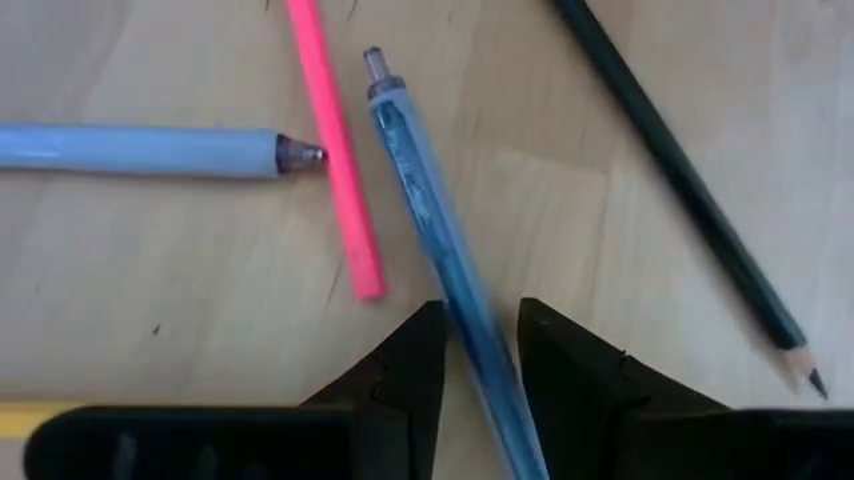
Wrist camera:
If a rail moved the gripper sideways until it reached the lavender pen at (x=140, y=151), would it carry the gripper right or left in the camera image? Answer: Left.
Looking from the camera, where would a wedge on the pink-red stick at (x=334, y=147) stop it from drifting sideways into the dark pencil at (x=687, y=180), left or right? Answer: Right.
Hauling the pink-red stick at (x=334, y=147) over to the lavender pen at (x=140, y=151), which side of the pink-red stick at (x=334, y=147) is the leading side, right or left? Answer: Left.
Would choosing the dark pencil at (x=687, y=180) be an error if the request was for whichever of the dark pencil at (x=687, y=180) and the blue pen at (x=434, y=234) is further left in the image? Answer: Yes.
